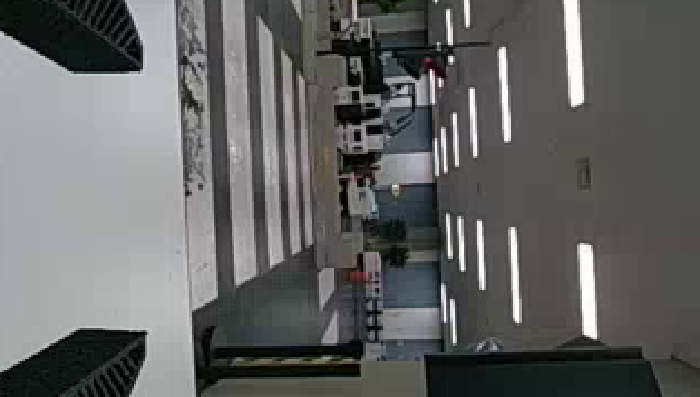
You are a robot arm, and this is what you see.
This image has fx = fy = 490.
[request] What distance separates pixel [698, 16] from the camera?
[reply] about 2594 mm
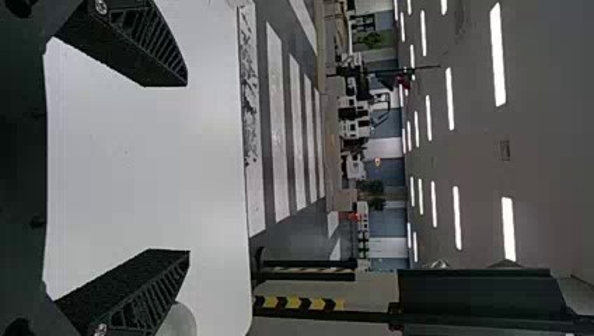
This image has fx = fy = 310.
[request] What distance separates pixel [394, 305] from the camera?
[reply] about 1534 mm
